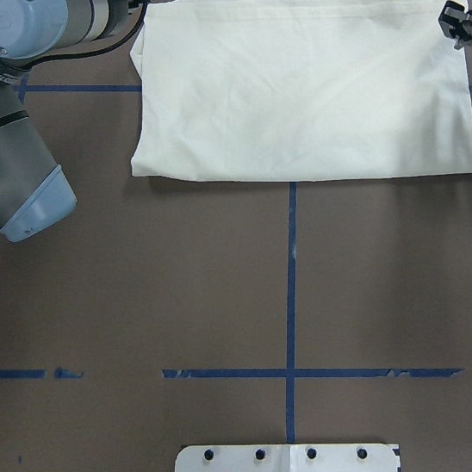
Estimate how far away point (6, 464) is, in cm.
71.4
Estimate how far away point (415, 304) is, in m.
0.791
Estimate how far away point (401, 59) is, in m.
0.892
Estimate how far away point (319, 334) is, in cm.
77.4
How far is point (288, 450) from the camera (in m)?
0.703
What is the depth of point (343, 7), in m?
0.941
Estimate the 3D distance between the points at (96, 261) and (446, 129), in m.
0.516
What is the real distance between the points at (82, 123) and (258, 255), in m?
0.326
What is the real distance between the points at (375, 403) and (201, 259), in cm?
29.0
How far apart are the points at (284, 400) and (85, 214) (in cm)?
36.3
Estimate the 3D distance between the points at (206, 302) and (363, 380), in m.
0.224
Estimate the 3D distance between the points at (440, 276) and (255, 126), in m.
0.329
